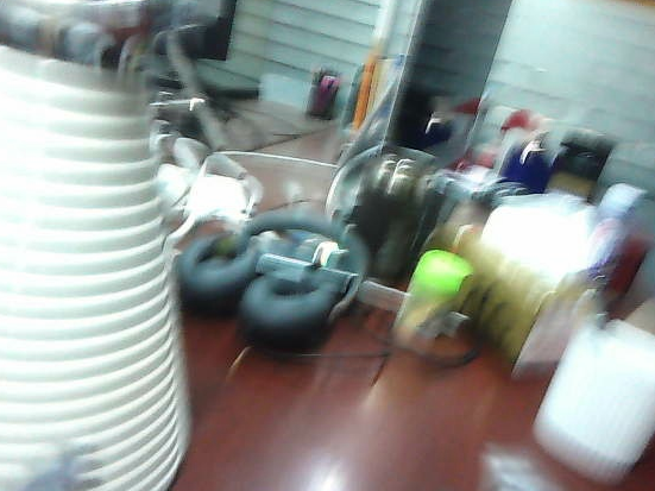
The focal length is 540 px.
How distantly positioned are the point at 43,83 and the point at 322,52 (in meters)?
1.743

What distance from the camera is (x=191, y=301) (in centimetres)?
49.7

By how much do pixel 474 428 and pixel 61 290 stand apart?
0.349m

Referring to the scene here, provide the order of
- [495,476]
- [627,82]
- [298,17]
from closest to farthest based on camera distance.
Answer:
[495,476]
[627,82]
[298,17]

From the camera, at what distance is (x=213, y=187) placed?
2.665 ft

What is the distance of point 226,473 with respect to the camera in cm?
35.0

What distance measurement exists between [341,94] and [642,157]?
94.3 cm

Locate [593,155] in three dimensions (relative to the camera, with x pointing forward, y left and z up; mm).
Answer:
(1410, -699, 237)

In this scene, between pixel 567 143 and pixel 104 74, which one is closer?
pixel 104 74

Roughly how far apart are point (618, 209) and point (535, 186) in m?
0.749

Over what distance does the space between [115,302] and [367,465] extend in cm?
22.1

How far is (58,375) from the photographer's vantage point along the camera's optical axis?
10.09 inches

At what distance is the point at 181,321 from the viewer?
0.494 m

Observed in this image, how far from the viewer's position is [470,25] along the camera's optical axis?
1.645 metres

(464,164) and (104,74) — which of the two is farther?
(464,164)

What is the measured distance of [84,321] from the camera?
0.846 ft

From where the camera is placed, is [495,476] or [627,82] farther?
[627,82]

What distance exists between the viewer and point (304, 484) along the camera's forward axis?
357 mm

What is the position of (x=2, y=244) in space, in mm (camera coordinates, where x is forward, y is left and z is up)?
(236, 139, 0)

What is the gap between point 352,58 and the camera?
1841mm

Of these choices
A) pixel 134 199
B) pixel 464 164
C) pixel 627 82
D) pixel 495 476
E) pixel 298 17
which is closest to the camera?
pixel 134 199

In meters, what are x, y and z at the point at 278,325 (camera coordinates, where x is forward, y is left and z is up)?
(0.462, 0.042, -0.068)

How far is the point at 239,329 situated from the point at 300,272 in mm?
78
